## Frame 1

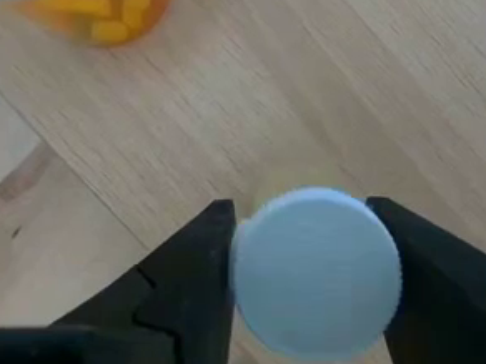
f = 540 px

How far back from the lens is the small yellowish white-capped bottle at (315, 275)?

3.2 inches

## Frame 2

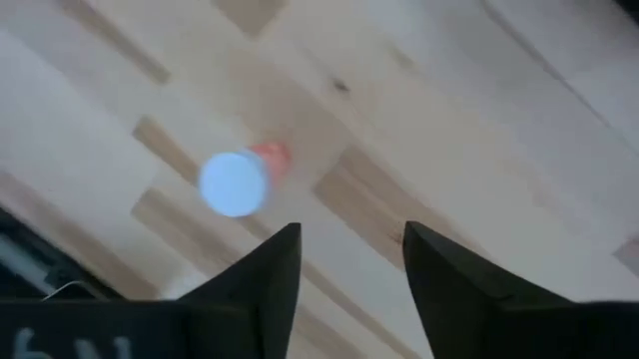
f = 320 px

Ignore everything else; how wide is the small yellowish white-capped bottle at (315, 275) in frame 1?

1.0 inches

